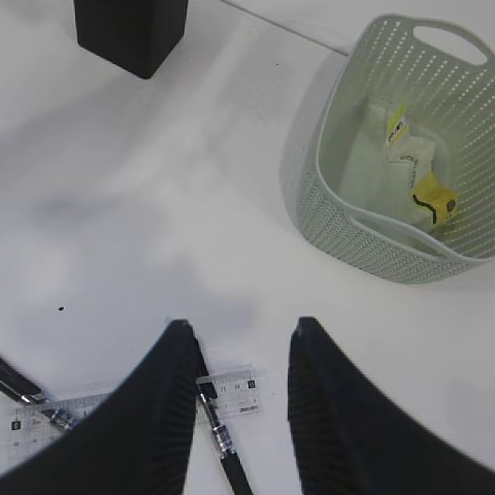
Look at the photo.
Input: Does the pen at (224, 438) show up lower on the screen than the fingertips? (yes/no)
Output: Yes.
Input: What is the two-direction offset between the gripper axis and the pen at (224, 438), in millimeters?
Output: The gripper should go 8 millimeters left and 189 millimeters down.
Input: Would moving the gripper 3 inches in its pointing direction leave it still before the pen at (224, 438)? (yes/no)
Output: yes
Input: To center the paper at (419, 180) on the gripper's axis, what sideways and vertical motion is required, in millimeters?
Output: You'd move 167 millimeters right and 78 millimeters down.
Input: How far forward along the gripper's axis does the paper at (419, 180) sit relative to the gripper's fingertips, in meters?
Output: Close to 0.330 meters.
